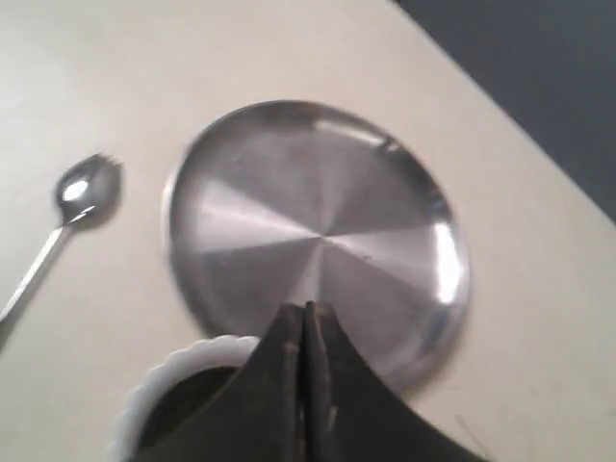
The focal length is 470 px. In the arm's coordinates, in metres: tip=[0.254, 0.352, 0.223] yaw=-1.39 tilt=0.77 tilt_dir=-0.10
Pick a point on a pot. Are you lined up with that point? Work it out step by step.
Pot: at (184, 371)
Going straight down, the gripper lands at: (219, 372)
Error right in the picture: about -0.021 m
Error up in the picture: about 0.000 m
Picture right, in the arm's axes = (cos(yaw), sin(yaw)) = (cos(-1.39), sin(-1.39)) = (0.180, -0.984)
Picture up, in the arm's axes = (-sin(yaw), cos(yaw)) = (0.984, 0.180)
Move = error right * picture right + error up * picture up = -0.021 * (0.180, -0.984) + 0.000 * (0.984, 0.180) = (-0.004, 0.021) m
Target = tip + move = (0.254, 0.352) + (-0.004, 0.021) = (0.250, 0.373) m
Distance to move = sqrt((-0.004)^2 + 0.021^2) = 0.021 m
Lined up (within 0.02 m)? 0.021 >= 0.02, so no
